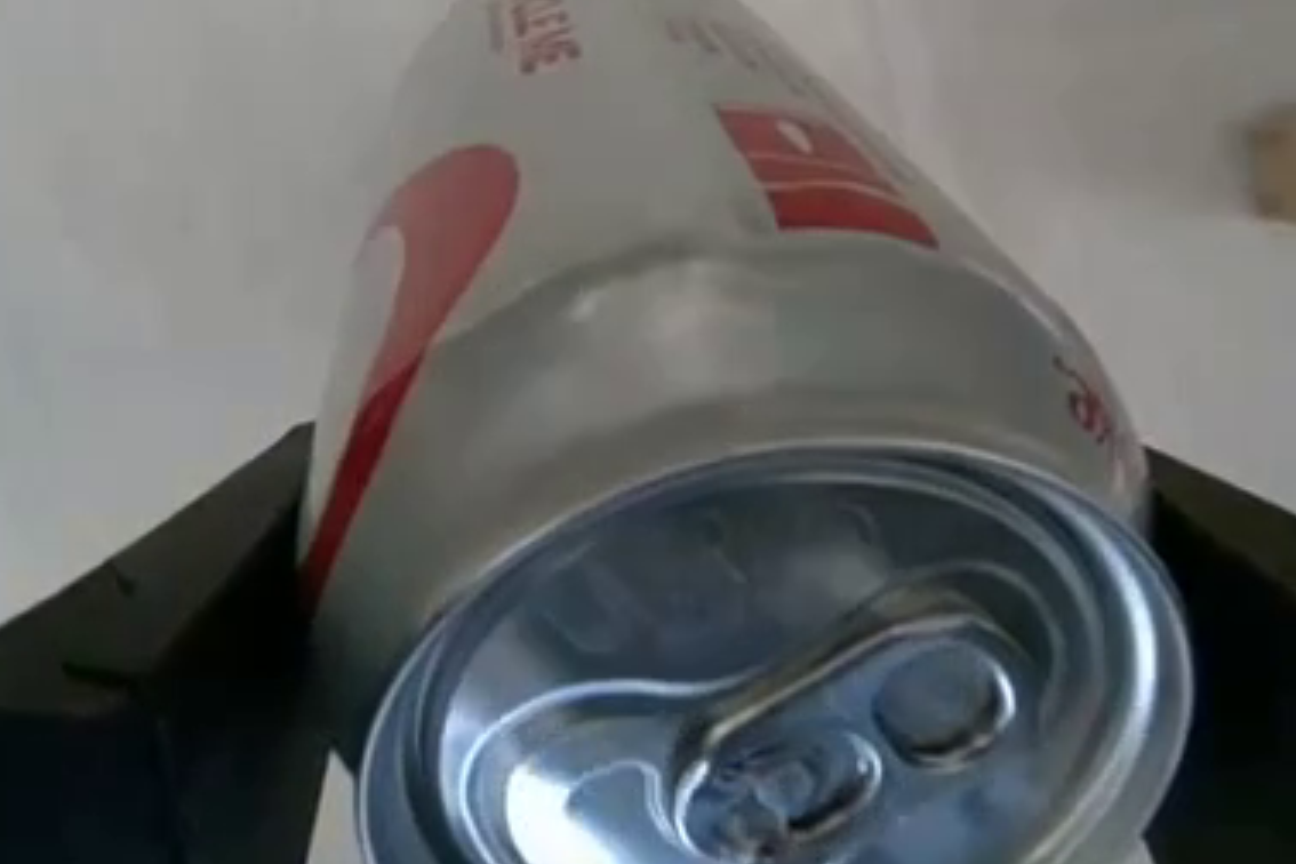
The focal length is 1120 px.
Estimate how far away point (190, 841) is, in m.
0.07
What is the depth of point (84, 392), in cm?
22.0
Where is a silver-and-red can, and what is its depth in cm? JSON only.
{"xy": [711, 546], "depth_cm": 7.0}
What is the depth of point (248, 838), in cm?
7.5
